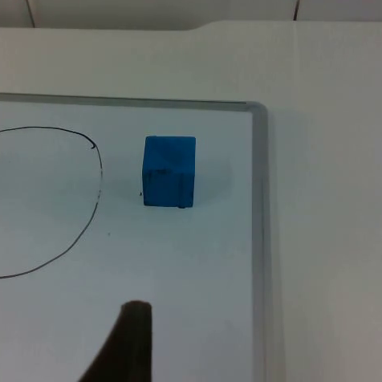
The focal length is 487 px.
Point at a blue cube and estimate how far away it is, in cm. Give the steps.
Pixel: (167, 171)
Endpoints: (167, 206), (169, 136)
Span in the image = sqrt((169 - 167)^2 + (206 - 136)^2) = 70 px
True span: about 6.7 cm
Depth = focal length * true span / span in the image = 487 * 6.7 / 70 = 46.6 cm
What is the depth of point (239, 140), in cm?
52.8
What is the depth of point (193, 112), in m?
0.56
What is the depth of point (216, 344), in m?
0.38
